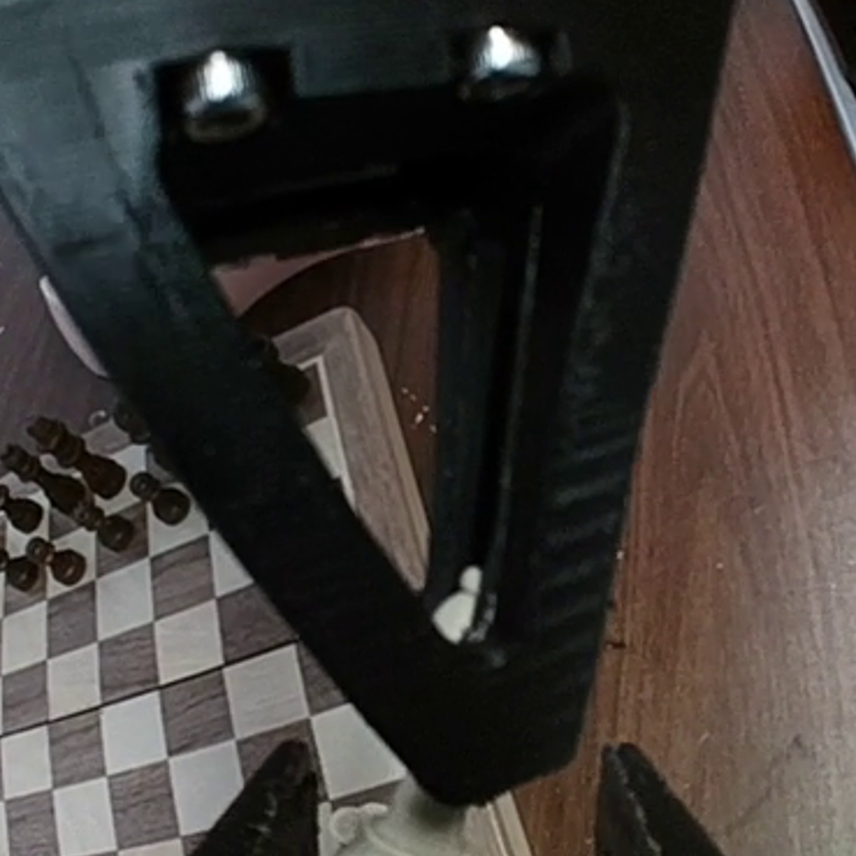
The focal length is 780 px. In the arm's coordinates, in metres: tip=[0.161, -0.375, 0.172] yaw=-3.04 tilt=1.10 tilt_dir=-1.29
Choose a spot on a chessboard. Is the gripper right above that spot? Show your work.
Chessboard: pixel (91, 717)
Spot straight below the gripper: (630, 832)
Error right in the image ≈ -0.200 m
Error up in the image ≈ 0.038 m
Image right, in the arm's axes = (cos(yaw), sin(yaw)) = (cos(-3.04), sin(-3.04)) = (-0.995, -0.101)
Image up, in the arm's axes = (-sin(yaw), cos(yaw)) = (0.101, -0.995)
Move = error right × image right + error up × image up = -0.200 × (-0.995, -0.101) + 0.038 × (0.101, -0.995) = (0.203, -0.018) m
Goal = tip + move = (0.161, -0.375) + (0.203, -0.018) = (0.364, -0.393) m
Distance to move = √(0.203² + (-0.018)²) = 0.204 m
Lined up (within 0.02 m)? 0.204 ≥ 0.02, so no
